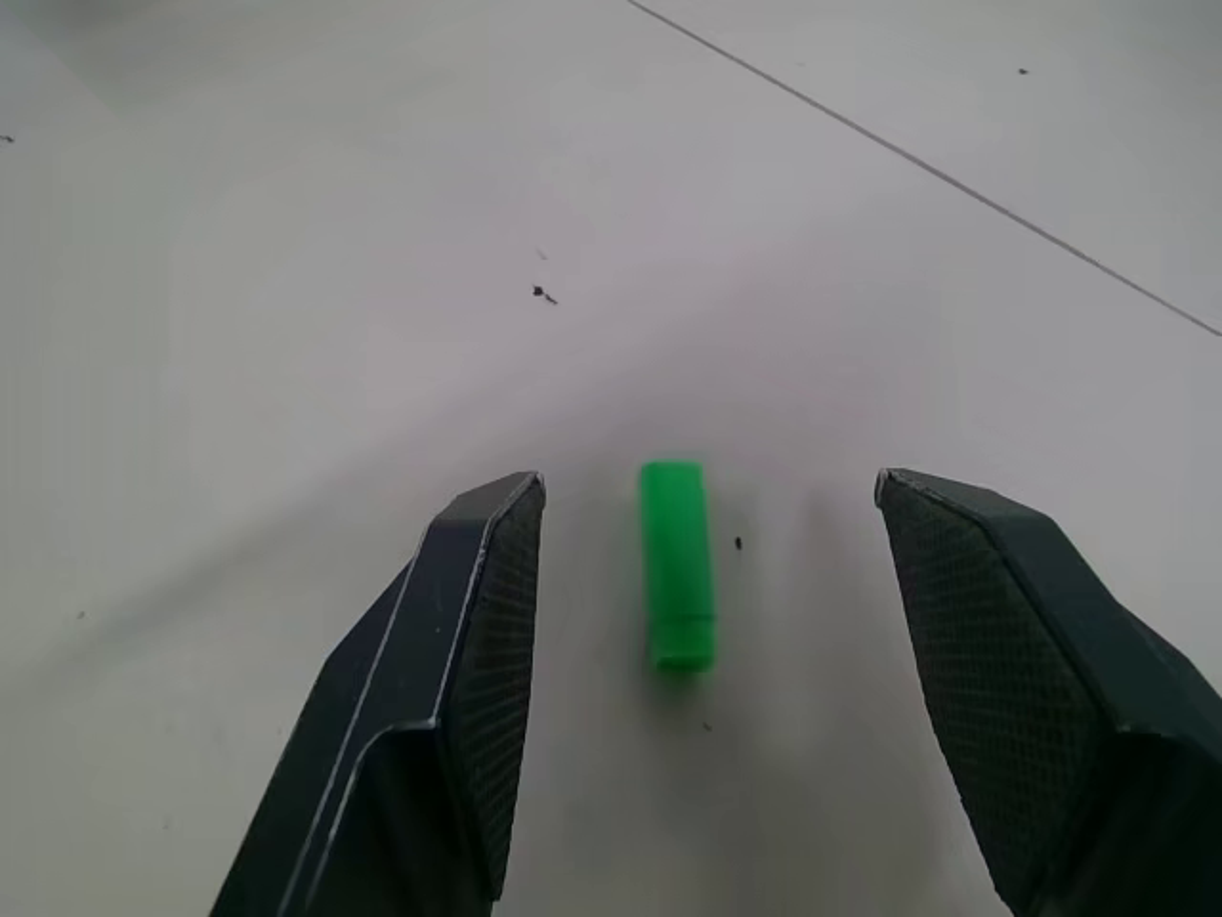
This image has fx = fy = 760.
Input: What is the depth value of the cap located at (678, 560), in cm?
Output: 10.7 centimetres.
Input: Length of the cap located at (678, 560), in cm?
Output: 3.2 centimetres.
